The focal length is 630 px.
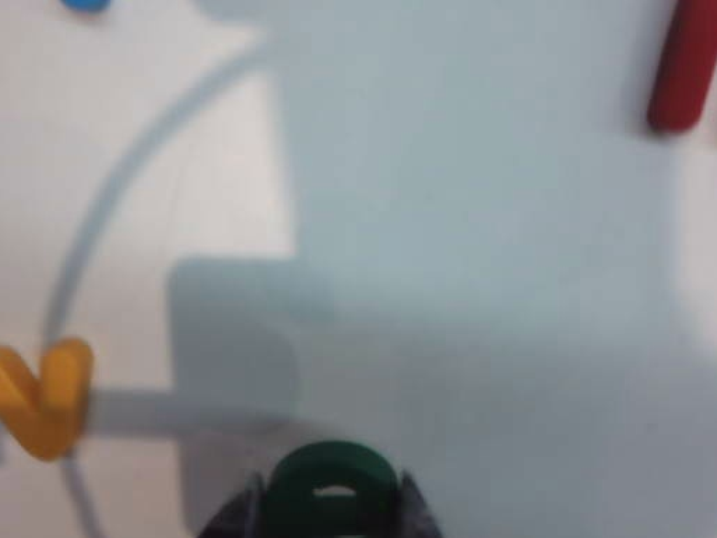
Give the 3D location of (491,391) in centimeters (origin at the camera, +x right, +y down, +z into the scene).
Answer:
(2.6, 2.4, 12.5)

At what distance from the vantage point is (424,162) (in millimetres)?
113

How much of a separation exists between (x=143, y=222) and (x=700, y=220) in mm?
102

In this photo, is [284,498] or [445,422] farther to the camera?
[445,422]

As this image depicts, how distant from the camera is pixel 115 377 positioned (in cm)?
13.1

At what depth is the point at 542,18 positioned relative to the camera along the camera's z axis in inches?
4.09

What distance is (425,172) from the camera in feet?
0.37

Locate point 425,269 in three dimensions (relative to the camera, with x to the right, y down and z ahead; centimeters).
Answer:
(1.3, 0.0, 11.9)

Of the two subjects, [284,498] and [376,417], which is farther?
[376,417]

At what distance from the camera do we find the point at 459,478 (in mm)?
131

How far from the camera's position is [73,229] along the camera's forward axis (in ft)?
0.40

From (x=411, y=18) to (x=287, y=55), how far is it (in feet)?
0.07

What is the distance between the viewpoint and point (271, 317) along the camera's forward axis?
12.5 centimetres

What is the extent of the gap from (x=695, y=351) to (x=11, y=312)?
0.13m

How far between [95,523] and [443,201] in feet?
0.33

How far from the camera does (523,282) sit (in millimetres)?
118

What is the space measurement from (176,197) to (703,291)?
0.324 ft

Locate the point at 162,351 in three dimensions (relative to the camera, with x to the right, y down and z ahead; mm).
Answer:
(-39, 16, 129)

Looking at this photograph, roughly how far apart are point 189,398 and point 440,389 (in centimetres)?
5.1

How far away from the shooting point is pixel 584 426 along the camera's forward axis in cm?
12.6
